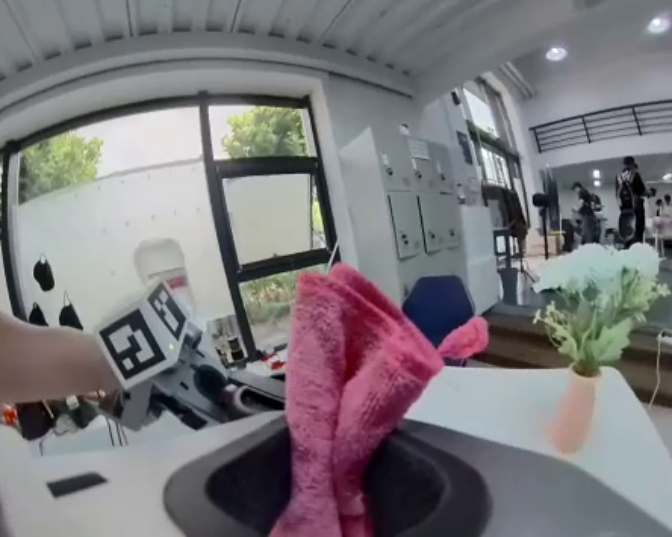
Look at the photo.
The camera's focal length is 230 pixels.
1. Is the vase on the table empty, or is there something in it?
It holds flowers.
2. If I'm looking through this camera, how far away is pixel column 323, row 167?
about 2.00 meters
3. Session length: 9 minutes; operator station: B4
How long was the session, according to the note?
The session was 9 minutes long.
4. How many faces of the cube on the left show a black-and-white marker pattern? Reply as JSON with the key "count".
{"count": 2}
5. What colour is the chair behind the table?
The chair is dark blue.
